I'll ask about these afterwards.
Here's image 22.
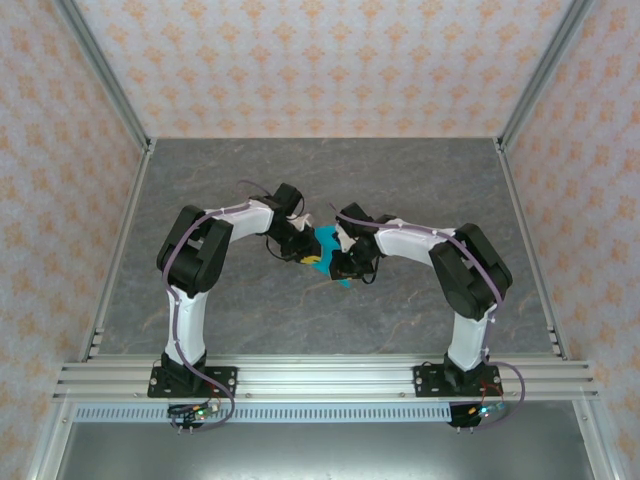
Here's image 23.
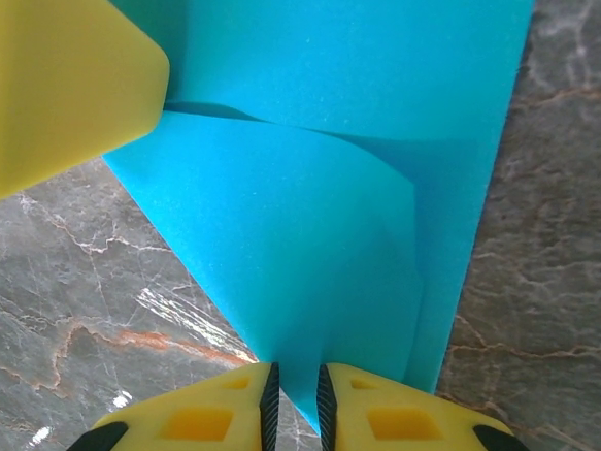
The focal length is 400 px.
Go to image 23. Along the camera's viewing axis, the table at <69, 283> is 0.124 m out.
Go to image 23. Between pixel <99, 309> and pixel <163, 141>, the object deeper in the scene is pixel <99, 309>.
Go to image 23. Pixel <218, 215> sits 0.088 m from the camera.
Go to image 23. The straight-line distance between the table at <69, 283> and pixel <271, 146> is 0.088 m.
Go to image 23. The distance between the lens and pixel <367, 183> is 0.071 m.
